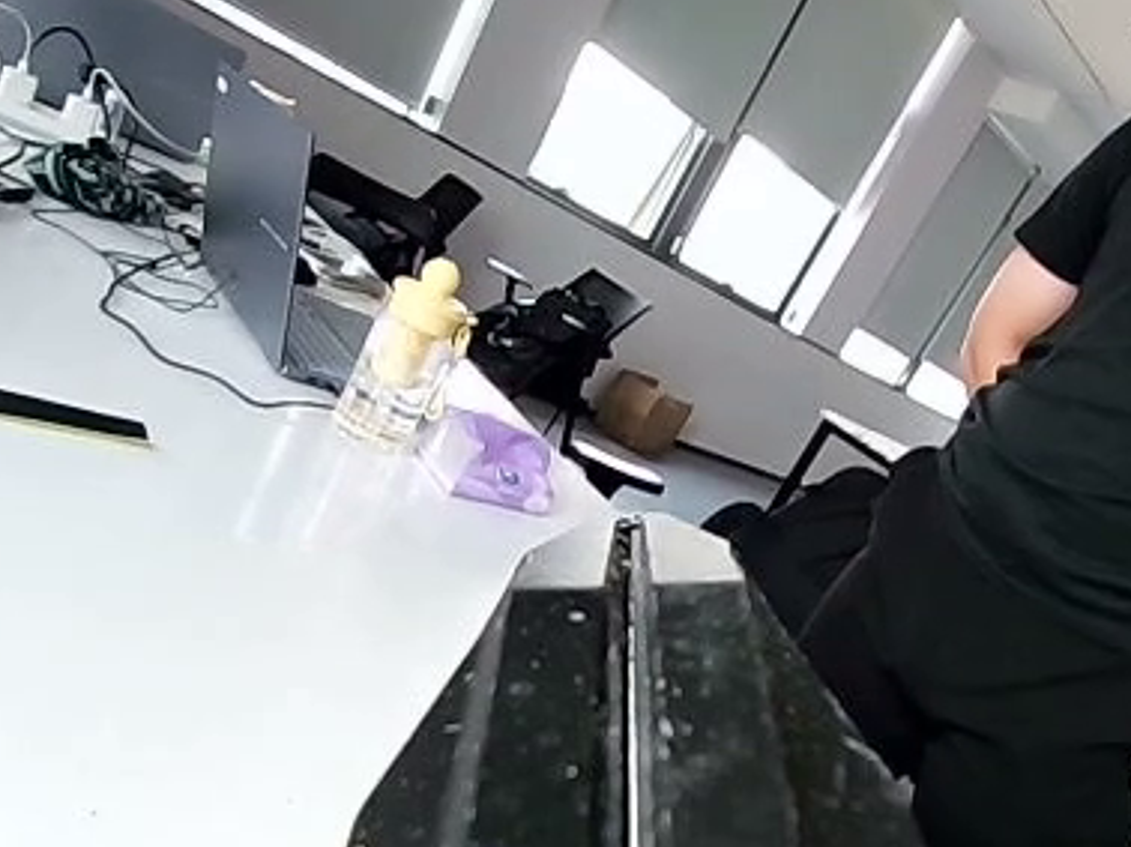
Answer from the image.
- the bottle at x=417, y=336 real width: 7.9cm
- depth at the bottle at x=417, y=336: 83.6cm
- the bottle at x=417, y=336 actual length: 18.0cm
